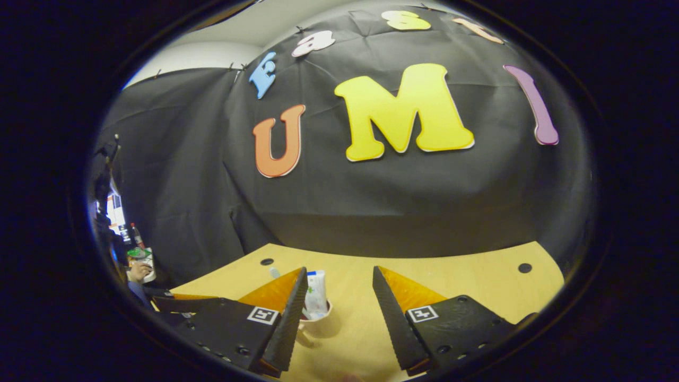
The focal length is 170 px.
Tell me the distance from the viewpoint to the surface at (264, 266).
It's about 48.8cm away.

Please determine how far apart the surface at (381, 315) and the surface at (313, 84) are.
Looks like 81.2cm.

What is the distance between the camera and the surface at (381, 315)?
Close to 24.8cm.

